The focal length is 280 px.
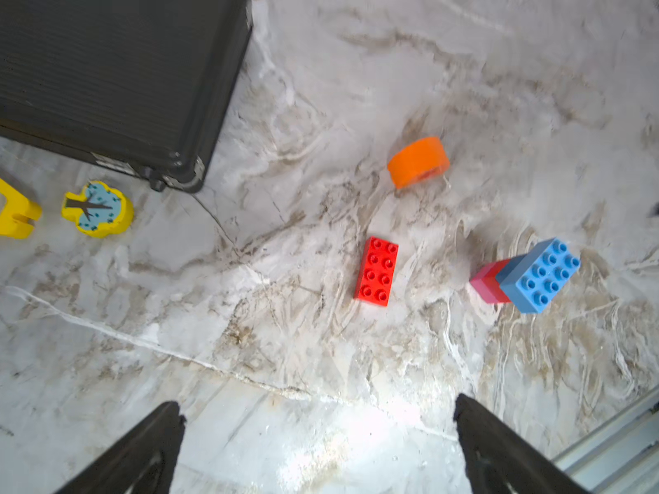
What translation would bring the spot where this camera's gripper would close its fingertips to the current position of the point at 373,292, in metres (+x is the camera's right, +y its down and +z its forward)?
(0.048, -0.010, 0.189)

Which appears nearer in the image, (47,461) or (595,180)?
(47,461)

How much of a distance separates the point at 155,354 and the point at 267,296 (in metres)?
0.114

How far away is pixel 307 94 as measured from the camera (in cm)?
33.6

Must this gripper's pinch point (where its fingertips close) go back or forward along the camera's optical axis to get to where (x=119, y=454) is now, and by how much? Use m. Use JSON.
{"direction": "back", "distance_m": 0.029}

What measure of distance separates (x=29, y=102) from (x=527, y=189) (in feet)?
1.700

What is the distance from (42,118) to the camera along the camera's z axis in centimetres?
22.1

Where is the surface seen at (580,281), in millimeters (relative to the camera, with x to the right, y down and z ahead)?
(306, 40, 351)

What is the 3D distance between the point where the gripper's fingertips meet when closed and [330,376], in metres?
0.195

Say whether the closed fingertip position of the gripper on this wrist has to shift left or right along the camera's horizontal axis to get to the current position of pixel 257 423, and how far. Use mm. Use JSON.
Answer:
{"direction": "left", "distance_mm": 65}

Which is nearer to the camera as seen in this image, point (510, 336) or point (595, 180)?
point (510, 336)

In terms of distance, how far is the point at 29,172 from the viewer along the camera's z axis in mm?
265

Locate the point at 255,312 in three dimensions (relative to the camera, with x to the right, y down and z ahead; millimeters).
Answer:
(-75, 63, 276)

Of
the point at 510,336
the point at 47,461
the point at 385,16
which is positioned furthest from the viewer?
the point at 385,16

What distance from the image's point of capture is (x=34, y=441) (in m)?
0.222

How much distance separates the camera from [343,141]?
1.091ft

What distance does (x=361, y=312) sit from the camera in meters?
0.295

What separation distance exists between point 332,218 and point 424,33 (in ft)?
0.915

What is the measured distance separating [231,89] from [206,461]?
346mm

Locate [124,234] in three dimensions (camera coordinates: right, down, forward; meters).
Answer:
(-0.204, -0.011, 0.269)

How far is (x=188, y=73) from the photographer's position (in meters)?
0.245

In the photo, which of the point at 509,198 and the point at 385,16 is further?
the point at 385,16

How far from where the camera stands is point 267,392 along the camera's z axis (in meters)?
0.262

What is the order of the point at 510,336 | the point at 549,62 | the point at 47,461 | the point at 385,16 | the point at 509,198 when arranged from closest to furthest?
the point at 47,461
the point at 510,336
the point at 509,198
the point at 385,16
the point at 549,62

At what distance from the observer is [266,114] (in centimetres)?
32.2

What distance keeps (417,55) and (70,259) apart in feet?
1.493

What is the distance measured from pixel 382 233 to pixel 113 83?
0.283 metres
